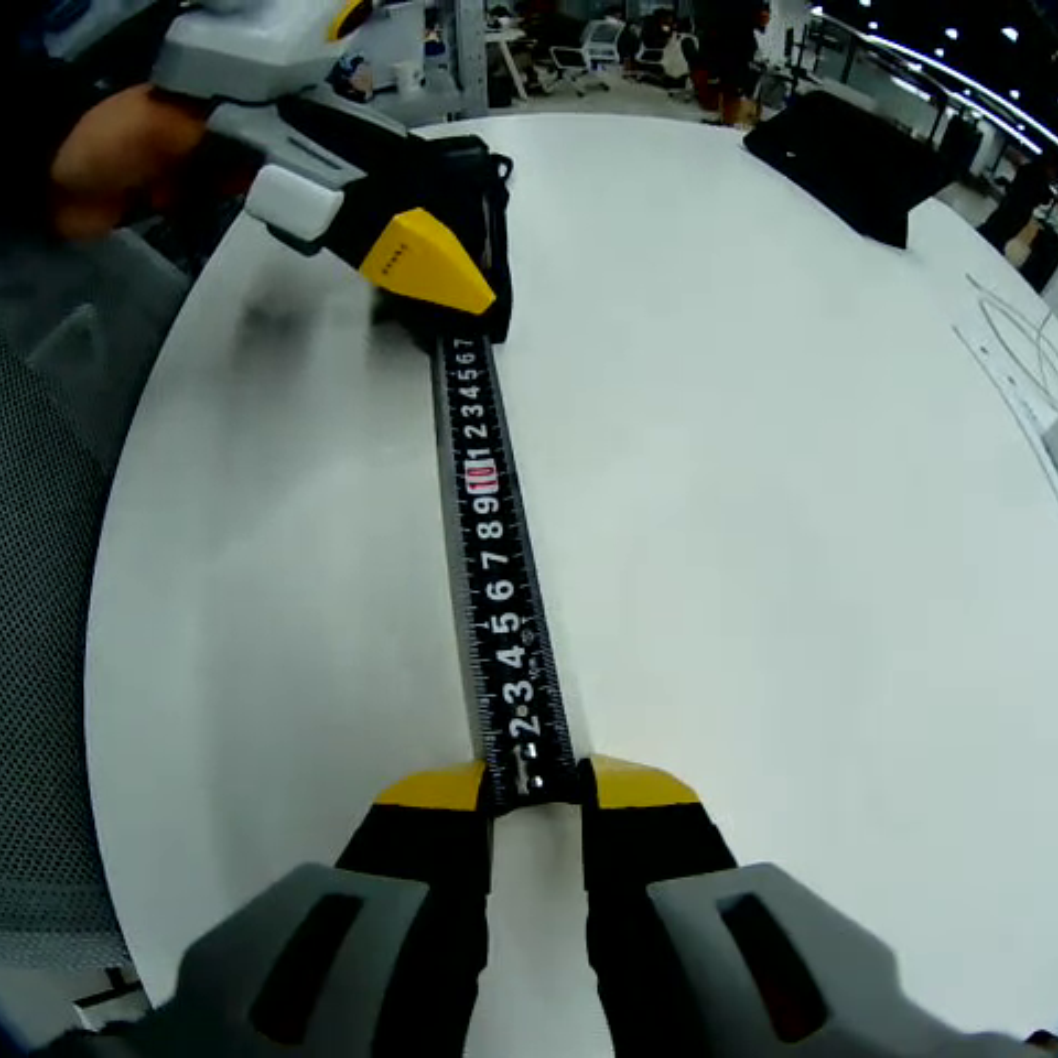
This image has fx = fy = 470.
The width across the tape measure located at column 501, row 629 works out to 23mm.
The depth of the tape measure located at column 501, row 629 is 127mm.
